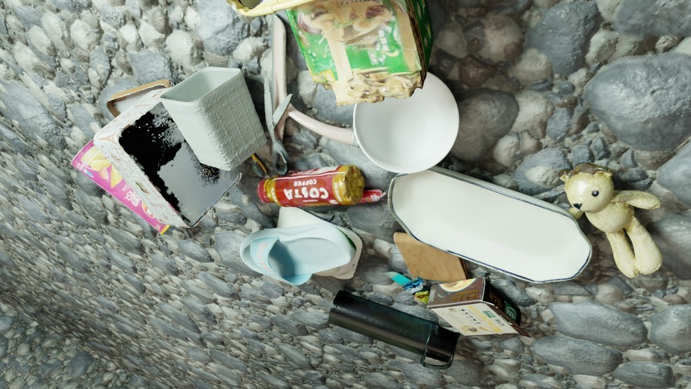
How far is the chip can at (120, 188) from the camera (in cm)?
95.7
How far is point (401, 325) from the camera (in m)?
0.900
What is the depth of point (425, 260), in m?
0.779
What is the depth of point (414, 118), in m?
0.546
